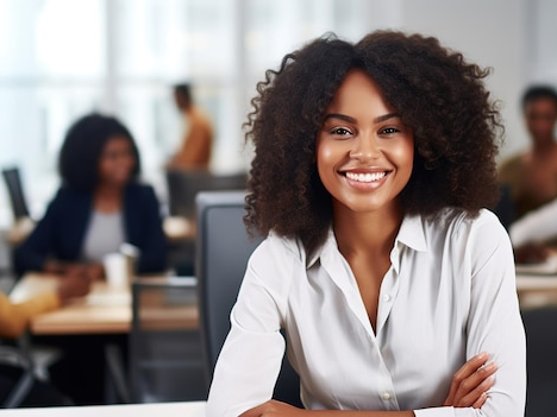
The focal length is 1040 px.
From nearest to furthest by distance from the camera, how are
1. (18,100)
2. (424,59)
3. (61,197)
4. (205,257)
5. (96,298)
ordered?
(424,59) → (205,257) → (96,298) → (61,197) → (18,100)

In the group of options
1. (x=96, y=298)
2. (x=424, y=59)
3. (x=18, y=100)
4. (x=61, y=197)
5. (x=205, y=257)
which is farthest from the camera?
(x=18, y=100)

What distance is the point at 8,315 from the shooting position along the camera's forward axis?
278 centimetres

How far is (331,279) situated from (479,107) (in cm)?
37

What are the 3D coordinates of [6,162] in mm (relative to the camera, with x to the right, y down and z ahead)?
(-1808, -309, 6877)

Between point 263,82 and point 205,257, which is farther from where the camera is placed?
point 205,257

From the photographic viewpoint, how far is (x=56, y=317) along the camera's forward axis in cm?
291

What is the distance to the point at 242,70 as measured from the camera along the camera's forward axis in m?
7.52

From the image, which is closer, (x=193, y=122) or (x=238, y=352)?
(x=238, y=352)

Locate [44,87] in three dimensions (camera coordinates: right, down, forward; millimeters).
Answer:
(-1618, -840, 7159)

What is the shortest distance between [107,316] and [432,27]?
161 inches

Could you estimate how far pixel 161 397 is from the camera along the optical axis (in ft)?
9.12

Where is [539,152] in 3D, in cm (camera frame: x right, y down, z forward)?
(123, -26, 489)

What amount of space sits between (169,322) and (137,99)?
4892 millimetres

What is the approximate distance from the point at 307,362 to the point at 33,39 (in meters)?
5.88

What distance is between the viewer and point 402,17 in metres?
6.58

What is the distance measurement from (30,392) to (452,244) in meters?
1.47

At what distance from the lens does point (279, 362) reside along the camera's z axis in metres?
1.65

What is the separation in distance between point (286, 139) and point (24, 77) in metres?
5.78

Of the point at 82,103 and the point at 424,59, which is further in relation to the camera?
the point at 82,103

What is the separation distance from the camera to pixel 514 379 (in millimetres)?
1580

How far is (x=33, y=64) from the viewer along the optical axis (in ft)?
23.4

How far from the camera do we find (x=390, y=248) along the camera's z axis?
1.74 metres
